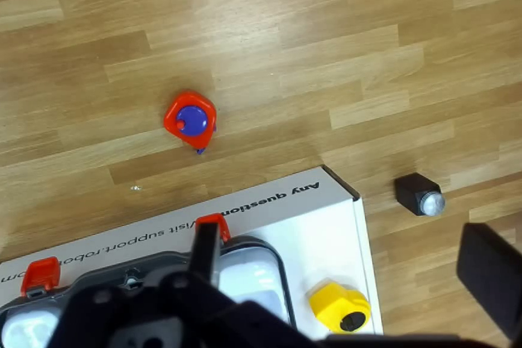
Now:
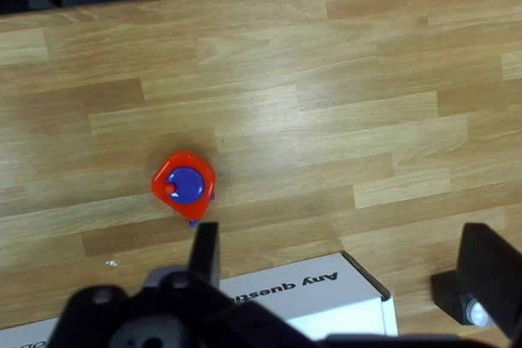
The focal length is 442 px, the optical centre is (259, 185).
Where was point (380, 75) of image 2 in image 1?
[349, 13]
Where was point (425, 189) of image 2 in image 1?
[389, 109]
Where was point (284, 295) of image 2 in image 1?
[277, 203]
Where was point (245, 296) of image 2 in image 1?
[247, 205]
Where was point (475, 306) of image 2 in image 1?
[427, 200]
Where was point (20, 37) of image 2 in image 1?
[37, 0]
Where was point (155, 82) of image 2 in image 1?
[157, 33]
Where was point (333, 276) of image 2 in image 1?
[316, 185]
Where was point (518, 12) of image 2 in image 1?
out of view
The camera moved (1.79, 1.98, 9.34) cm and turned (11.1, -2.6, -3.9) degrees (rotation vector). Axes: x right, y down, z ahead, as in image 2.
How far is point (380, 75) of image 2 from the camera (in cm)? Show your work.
Match in image 1: (349, 13)
Lens distortion: small
Corrected for the turn = (349, 13) rotated by (-11.1, 2.6, 3.9) degrees = (373, 111)
Shift in y = 111 − 75 = 36 px
Pixels from centre = 111 − 185 = -74 px
Depth = (focal length × move down − pixels from centre × move ahead) ÷ shift = (442 × 1.98 − (-74) × 9.34) ÷ 36 = (875.16 − (-691.16)) ÷ 36 = 1566.32 ÷ 36 = 43.5 cm
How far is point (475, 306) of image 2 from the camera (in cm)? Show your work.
Match in image 1: (427, 200)
Lens distortion: small
Corrected for the turn = (427, 200) rotated by (-11.1, 2.6, 3.9) degrees = (451, 301)
Shift in x = 451 − 475 = -24 px
Pixels from centre = 451 − 259 = 192 px
Depth = (focal length × move right − pixels from centre × move ahead) ÷ shift = (442 × 1.79 − 192 × 9.34) ÷ (-24) = (791.18 − 1793.28) ÷ (-24) = -1002.1 ÷ (-24) = 41.8 cm
